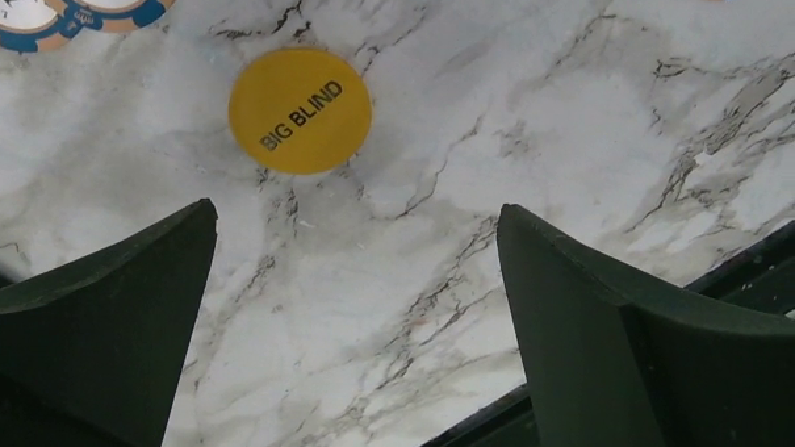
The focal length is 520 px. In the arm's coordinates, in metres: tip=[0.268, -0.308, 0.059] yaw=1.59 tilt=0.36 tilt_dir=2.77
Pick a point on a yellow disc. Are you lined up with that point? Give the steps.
Yellow disc: at (300, 105)
Going straight down, the gripper lands at: (344, 146)
Offset right in the picture ≈ -0.014 m
Offset up in the picture ≈ 0.017 m
Picture right, in the arm's axes = (cos(yaw), sin(yaw)) = (cos(1.59), sin(1.59)) = (-0.019, 1.000)
Picture up, in the arm's axes = (-sin(yaw), cos(yaw)) = (-1.000, -0.019)
Move = offset right × picture right + offset up × picture up = -0.014 × (-0.019, 1.000) + 0.017 × (-1.000, -0.019) = (-0.017, -0.014) m
Target = tip + move = (0.268, -0.308) + (-0.017, -0.014) = (0.251, -0.322) m
Length of the move = √((-0.017)² + (-0.014)²) = 0.022 m
Lined up (within 0.02 m)? 0.022 ≥ 0.02, so no
